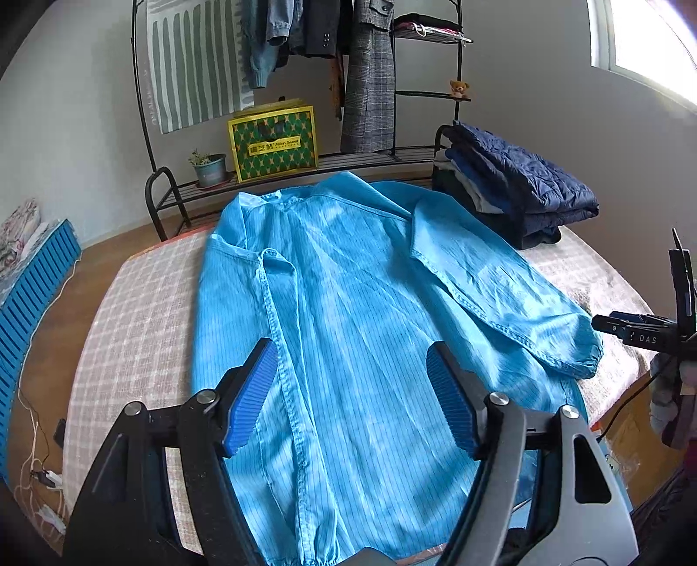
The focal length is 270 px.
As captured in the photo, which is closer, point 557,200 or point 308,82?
point 557,200

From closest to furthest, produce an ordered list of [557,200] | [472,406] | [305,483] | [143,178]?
1. [472,406]
2. [305,483]
3. [557,200]
4. [143,178]

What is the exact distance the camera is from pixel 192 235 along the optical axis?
1.869 feet

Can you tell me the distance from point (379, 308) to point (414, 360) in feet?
0.292

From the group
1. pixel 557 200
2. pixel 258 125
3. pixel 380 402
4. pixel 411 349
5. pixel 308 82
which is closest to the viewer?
pixel 380 402

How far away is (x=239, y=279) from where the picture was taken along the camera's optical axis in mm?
390

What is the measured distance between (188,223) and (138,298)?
0.934 metres

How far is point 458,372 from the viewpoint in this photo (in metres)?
0.087

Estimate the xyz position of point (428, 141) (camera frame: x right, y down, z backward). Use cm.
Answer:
(46.4, -78.7, -137.9)

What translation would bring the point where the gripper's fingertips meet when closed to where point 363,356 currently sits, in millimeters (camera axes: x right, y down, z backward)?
(17, 59, -173)

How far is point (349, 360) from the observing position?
0.298 m

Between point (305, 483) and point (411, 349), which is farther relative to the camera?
point (411, 349)

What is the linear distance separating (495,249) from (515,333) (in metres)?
0.191

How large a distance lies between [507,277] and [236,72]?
3.528 ft

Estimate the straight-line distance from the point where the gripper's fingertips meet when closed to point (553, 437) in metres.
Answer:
0.101

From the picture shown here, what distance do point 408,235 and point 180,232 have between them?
1.173m

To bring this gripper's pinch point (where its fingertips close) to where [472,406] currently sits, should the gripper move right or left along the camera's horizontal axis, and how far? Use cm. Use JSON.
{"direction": "right", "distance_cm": 3.8}

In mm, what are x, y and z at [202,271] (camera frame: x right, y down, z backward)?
(-252, -8, -411)

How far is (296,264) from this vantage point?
0.429 metres

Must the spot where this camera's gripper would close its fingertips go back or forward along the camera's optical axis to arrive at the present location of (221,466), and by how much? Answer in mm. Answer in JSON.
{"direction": "back", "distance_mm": 80}

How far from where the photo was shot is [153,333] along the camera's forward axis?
350 mm

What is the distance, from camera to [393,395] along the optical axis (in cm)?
26.4

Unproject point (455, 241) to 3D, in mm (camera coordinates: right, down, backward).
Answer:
(184, -59, -436)

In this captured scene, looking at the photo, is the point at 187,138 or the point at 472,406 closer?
the point at 472,406

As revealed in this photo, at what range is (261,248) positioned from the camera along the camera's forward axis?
18.70 inches

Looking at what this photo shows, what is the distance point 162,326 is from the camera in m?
0.359

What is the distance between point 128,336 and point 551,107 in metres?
1.685
